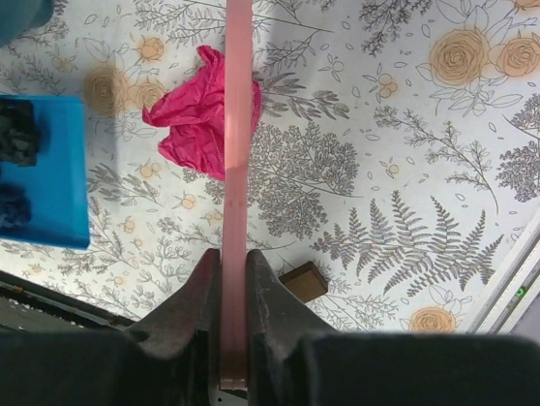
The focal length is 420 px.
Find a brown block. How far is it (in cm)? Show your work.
Location: (305, 281)
Edges: (296, 269), (312, 299)
Size in pixels = √((312 − 296)² + (299 − 269)²) = 34 px
Actual size ≈ 3.1 cm
Depth = focal length × actual size ÷ size in pixels = 420 × 3.1 ÷ 34 = 38.3 cm
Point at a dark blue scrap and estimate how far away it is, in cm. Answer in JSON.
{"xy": [2, 200], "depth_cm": 34.0}
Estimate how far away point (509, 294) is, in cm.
37.8
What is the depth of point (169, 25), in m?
0.329
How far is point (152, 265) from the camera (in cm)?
42.5
